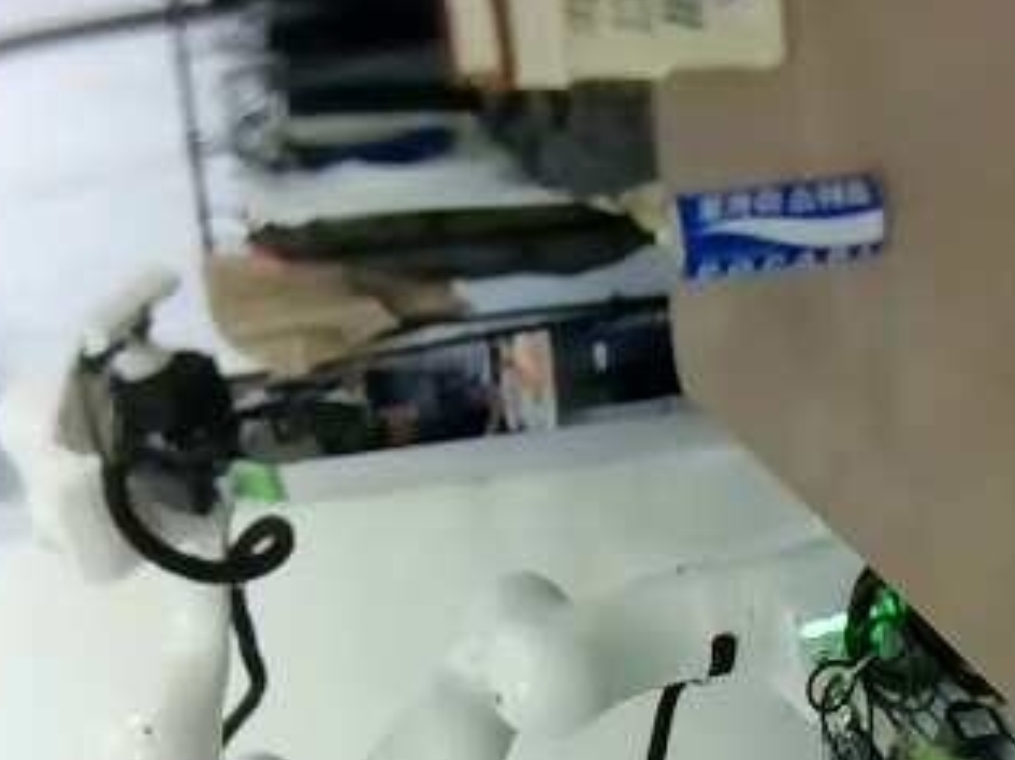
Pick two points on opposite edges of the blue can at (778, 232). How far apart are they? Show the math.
Real size ≈ 4.9 cm
Opposite edges: (773, 185), (783, 268)
Apparent size = √((783 - 773)² + (268 - 185)²) = 84 px
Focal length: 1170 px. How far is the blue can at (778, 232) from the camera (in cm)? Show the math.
Depth = focal length · real size / apparent size = 1170 · 4.9 / 84 = 68.2 cm
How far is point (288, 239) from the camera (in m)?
1.837
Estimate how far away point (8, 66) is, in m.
2.122
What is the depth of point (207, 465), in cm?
80.6
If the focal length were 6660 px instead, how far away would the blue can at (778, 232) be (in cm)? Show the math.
Depth = focal length · real size / apparent size = 6660 · 4.9 / 84 = 388.5 cm
